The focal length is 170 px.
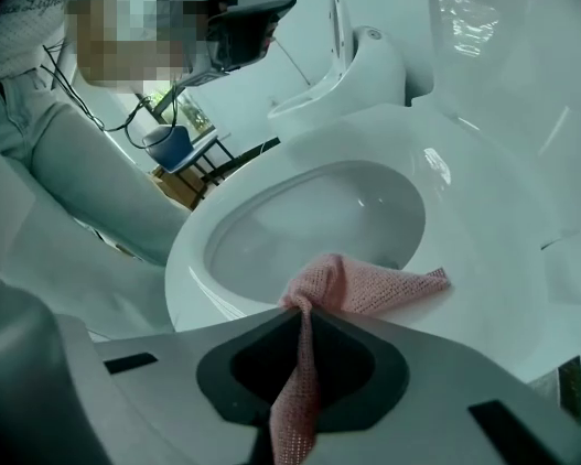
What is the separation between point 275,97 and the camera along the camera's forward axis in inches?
46.15

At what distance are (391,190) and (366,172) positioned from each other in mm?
49

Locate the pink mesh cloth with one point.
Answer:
(364, 284)

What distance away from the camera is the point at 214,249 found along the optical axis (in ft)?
1.007

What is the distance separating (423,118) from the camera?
0.151 meters

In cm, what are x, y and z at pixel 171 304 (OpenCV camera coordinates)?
(-17.3, 10.4, 20.7)

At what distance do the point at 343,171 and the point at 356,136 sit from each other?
0.062 m

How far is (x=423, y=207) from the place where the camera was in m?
0.141

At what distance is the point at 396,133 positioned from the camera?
176 mm

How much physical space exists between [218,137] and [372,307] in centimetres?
189.8

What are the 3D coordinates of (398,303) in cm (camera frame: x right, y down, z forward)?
(8.1, 5.5, 10.6)

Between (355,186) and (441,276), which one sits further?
(355,186)

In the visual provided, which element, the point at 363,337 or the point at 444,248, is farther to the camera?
the point at 444,248

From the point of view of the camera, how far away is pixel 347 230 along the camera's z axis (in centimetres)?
35.0

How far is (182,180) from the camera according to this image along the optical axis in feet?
4.353

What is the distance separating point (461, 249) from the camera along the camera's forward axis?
9.6cm

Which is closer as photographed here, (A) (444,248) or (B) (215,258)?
(A) (444,248)

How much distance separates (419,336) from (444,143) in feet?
0.681
